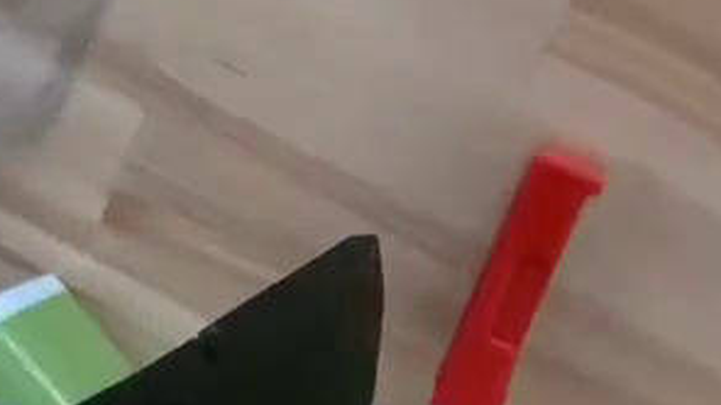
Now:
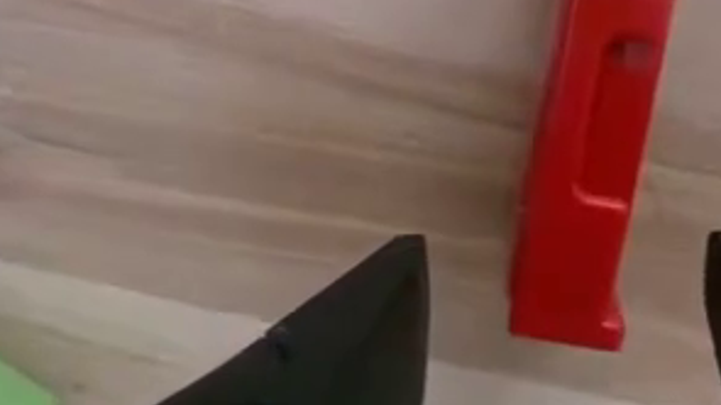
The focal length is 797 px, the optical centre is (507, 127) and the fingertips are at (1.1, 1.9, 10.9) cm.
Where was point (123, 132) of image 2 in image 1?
[228, 217]
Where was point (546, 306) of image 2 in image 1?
[456, 396]
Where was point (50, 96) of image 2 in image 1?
[190, 184]
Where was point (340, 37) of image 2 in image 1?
[381, 196]
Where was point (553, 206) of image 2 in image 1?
[473, 336]
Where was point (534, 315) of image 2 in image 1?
[447, 399]
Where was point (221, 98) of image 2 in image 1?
[295, 213]
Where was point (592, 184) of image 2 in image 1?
[497, 332]
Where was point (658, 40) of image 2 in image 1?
[551, 263]
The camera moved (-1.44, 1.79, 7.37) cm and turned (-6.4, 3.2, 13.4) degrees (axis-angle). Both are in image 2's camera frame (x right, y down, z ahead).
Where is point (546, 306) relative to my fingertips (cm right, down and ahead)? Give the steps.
Match in image 1: (456, 396)
Lens distortion: small
Corrected for the turn = (456, 396) rotated by (6.4, -3.2, -13.4) degrees = (466, 311)
Shift in x = 466 - 546 = -80 px
Pixels from centre = 466 - 507 = -41 px
Depth = (focal length * move right - pixels from centre * move ahead) / shift = (797 * (-1.44) - (-41) * 7.37) / (-80) = (-1147.68 - (-302.17)) / (-80) = -845.51 / (-80) = 10.6 cm
Right of the camera = (x - centre x) * depth / focal length = (546 - 507) * 10.6 / 797 = 0.5 cm
Down from the camera = (y - centre y) * depth / focal length = (306 - 127) * 10.6 / 797 = 2.4 cm
From the fingertips = (right, down, depth) - fingertips = (0.5, 2.4, 10.6) - (1.1, 1.9, 10.9) = (-0.6, 0.5, -0.3) cm
Between the fingers? yes
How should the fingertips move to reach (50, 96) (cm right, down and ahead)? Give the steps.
Match in image 1: (190, 184)
Lens distortion: small
Corrected for the turn = (190, 184) rotated by (6.4, -3.2, -13.4) degrees = (152, 174)
Shift in x = 152 - 50 = 102 px
Pixels from centre = 152 - 507 = -355 px
Depth = (focal length * move right - pixels from centre * move ahead) / shift = (797 * (-1.44) - (-355) * 7.37) / 102 = (-1147.68 - (-2616.35)) / 102 = 1468.67 / 102 = 14.4 cm
Right of the camera = (x - centre x) * depth / focal length = (50 - 507) * 14.4 / 797 = -8.3 cm
Down from the camera = (y - centre y) * depth / focal length = (96 - 127) * 14.4 / 797 = -0.6 cm
From the fingertips = (right, down, depth) - fingertips = (-8.3, -0.6, 14.4) - (1.1, 1.9, 10.9) = (-9.4, -2.5, 3.5) cm
Between the fingers? no
